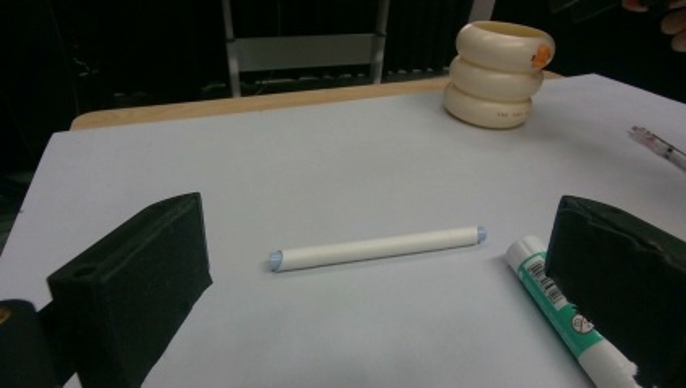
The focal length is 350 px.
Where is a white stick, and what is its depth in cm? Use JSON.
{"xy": [376, 246], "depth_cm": 23.0}
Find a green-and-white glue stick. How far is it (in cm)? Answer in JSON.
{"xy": [560, 312], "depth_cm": 18.6}
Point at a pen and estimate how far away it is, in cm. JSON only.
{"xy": [659, 146], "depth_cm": 38.3}
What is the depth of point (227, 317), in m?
0.189
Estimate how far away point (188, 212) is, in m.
0.079
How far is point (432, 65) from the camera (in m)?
2.399
